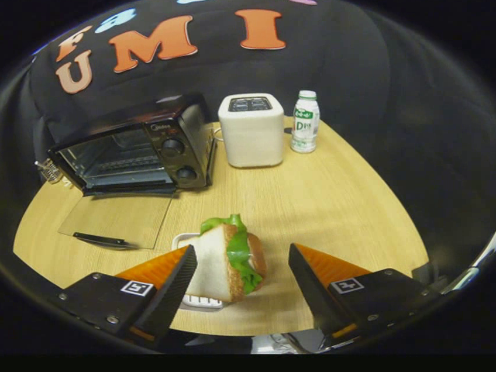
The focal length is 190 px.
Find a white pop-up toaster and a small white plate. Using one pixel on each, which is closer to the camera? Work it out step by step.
White pop-up toaster: pixel (252, 130), depth ≈ 33.1 cm
Small white plate: pixel (201, 300), depth ≈ 21.9 cm
Comparison: 21.9 < 33.1
Closer to the camera: small white plate
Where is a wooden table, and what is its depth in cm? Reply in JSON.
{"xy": [331, 210], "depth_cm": 30.8}
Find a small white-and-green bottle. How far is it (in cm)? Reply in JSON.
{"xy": [305, 121], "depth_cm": 37.3}
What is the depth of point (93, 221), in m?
0.336
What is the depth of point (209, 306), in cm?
21.4
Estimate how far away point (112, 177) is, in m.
0.394
